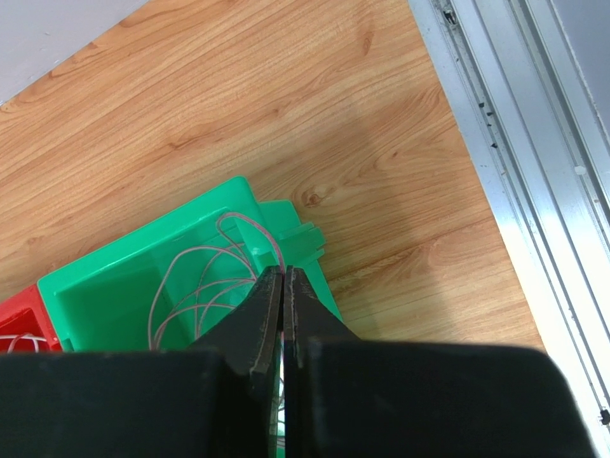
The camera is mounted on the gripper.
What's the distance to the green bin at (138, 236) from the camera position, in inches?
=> About 6.9 inches.
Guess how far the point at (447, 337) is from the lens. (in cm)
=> About 21.9 centimetres.
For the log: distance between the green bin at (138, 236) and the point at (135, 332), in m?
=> About 0.074 metres.
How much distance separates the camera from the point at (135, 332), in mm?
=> About 221 millimetres.
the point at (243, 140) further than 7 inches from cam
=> Yes.
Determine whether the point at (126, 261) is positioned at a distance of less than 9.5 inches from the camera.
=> Yes.
